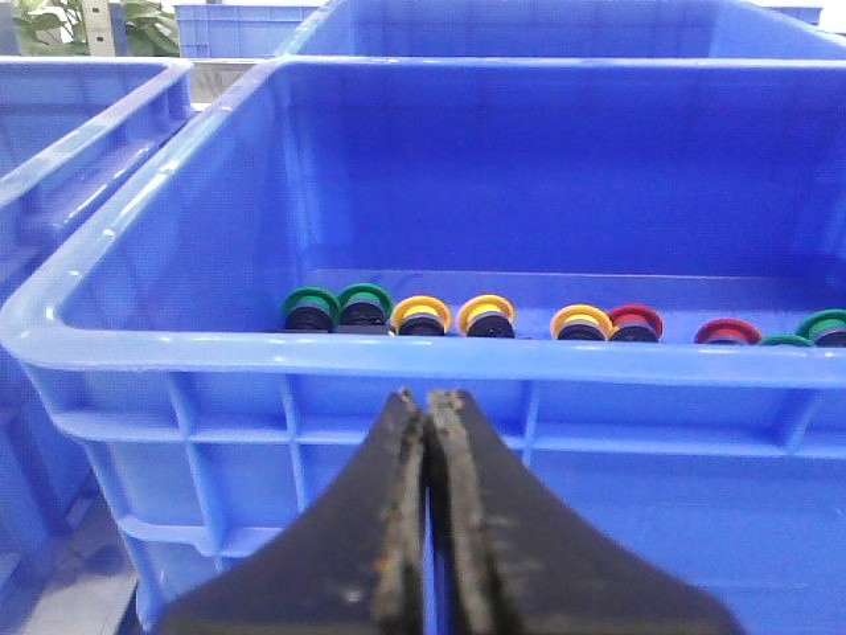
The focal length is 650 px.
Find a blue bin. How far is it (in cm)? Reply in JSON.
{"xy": [685, 29], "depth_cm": 72.1}
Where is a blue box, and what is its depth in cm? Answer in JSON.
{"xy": [213, 29], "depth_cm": 125.1}
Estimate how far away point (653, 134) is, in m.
0.45
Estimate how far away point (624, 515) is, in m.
0.20
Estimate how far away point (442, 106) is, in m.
0.44
